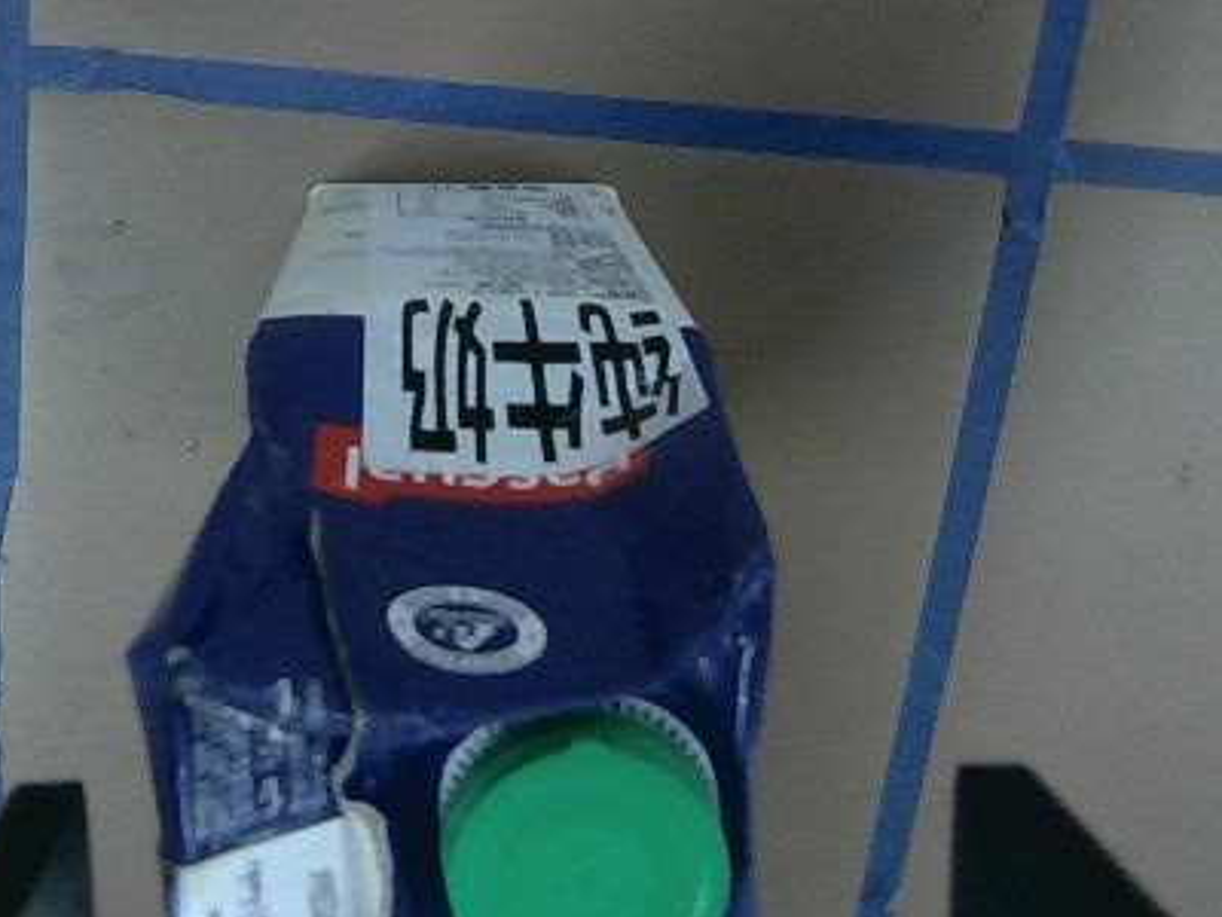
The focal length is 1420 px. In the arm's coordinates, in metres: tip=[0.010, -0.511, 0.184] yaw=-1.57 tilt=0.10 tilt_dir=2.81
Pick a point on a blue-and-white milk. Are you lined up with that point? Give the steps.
Blue-and-white milk: at (493, 444)
Where the gripper would land: (510, 802)
Error right in the image ~ -0.001 m
Error up in the image ~ 0.027 m
Image right, in the arm's axes = (cos(yaw), sin(yaw)) = (cos(-1.57), sin(-1.57)) = (0.001, -1.000)
Image up, in the arm's axes = (-sin(yaw), cos(yaw)) = (1.000, 0.001)
Move = error right * image right + error up * image up = -0.001 * (0.001, -1.000) + 0.027 * (1.000, 0.001) = (0.027, 0.001) m
Goal = tip + move = (0.010, -0.511) + (0.027, 0.001) = (0.037, -0.510) m
Distance to move = sqrt(0.027**2 + 0.001**2) = 0.027 m
Lined up (within 0.02 m)? 0.027 >= 0.02, so no
